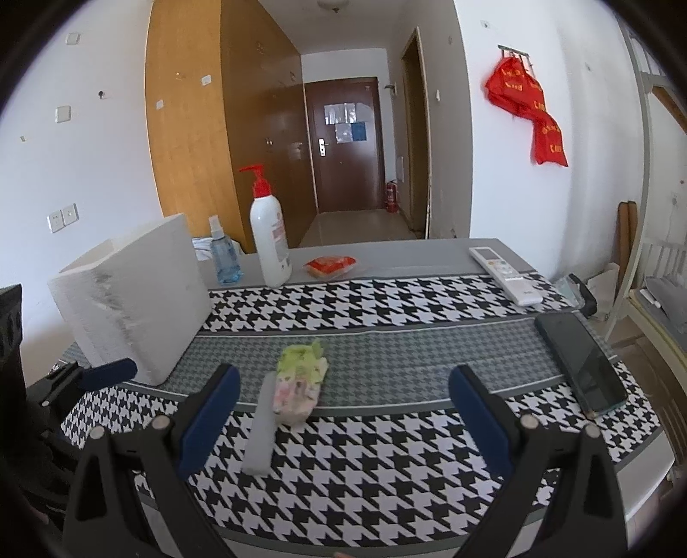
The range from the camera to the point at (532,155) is 0.988m.
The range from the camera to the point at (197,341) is 0.316m.
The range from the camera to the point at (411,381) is 0.237m.
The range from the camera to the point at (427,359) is 0.259m.
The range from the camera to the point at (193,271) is 0.327m.
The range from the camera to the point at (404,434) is 0.190m.
